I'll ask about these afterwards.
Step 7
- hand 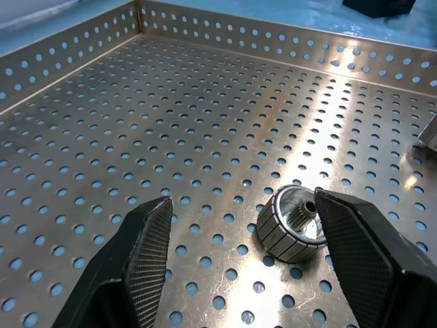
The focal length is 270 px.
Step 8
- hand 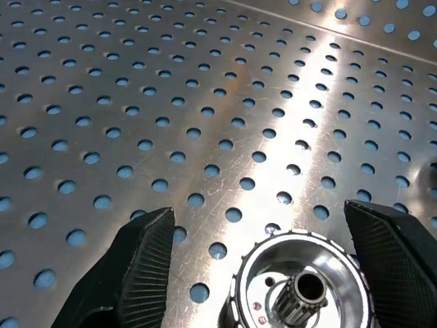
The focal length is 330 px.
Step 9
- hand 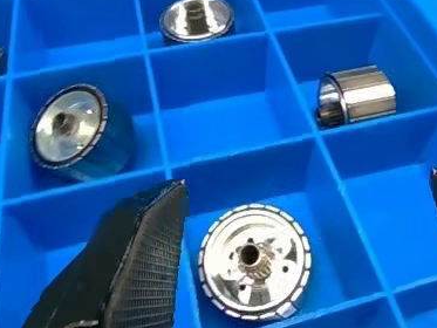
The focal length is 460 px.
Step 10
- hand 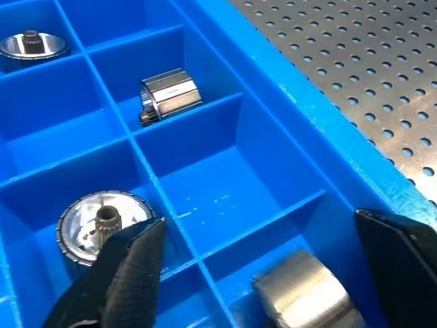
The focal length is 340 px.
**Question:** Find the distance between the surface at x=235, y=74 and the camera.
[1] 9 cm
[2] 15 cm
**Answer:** [2] 15 cm

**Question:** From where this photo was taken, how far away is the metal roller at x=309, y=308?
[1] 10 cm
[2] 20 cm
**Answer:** [1] 10 cm

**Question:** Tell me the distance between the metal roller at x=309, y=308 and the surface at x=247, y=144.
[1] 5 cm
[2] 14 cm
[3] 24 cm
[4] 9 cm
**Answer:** [4] 9 cm

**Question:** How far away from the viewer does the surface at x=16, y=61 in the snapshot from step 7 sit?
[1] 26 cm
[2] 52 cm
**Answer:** [1] 26 cm

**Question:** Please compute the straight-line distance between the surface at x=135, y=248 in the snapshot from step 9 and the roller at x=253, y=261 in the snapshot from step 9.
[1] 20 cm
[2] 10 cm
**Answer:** [2] 10 cm

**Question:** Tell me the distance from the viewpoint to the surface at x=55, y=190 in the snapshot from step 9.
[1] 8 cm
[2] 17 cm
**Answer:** [2] 17 cm

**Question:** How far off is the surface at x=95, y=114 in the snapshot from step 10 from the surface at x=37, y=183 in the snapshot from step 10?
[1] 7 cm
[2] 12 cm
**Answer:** [1] 7 cm

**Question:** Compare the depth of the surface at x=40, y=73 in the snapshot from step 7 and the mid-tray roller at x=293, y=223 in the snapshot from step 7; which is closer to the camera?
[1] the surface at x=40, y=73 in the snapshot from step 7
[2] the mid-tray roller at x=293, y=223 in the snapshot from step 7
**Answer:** [2] the mid-tray roller at x=293, y=223 in the snapshot from step 7

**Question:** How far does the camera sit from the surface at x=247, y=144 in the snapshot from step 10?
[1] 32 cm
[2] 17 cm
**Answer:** [2] 17 cm

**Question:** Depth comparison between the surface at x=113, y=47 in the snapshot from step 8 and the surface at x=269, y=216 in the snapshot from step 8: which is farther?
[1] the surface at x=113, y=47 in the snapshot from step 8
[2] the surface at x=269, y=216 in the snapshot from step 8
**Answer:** [1] the surface at x=113, y=47 in the snapshot from step 8

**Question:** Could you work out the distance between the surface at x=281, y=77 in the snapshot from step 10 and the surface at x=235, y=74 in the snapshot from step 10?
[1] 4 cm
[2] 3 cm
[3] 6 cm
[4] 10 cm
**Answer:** [2] 3 cm

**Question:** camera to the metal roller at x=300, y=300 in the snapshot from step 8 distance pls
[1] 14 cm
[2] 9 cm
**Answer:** [2] 9 cm

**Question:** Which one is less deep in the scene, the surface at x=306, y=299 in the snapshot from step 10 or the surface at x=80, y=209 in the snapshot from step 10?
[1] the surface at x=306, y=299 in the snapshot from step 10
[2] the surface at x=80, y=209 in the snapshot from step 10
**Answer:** [1] the surface at x=306, y=299 in the snapshot from step 10

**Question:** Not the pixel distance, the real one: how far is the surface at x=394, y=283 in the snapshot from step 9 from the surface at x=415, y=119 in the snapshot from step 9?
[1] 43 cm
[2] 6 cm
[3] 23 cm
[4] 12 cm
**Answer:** [2] 6 cm

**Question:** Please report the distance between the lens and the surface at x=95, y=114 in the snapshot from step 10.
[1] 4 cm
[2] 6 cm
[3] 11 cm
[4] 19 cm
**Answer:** [4] 19 cm

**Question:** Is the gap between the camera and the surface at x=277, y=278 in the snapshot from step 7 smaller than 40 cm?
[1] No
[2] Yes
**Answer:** [2] Yes

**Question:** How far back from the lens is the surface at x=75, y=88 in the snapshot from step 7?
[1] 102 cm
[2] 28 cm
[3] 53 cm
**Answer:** [2] 28 cm

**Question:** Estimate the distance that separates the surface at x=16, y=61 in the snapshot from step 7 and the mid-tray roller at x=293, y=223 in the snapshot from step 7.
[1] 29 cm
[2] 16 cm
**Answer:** [1] 29 cm

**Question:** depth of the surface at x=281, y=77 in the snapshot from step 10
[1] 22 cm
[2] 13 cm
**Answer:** [2] 13 cm

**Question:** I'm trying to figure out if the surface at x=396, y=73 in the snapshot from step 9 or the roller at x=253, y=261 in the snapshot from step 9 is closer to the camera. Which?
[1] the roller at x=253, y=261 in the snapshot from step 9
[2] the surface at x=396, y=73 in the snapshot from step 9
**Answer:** [1] the roller at x=253, y=261 in the snapshot from step 9

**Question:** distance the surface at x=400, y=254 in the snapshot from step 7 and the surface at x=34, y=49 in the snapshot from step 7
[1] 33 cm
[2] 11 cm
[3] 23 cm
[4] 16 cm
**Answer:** [1] 33 cm

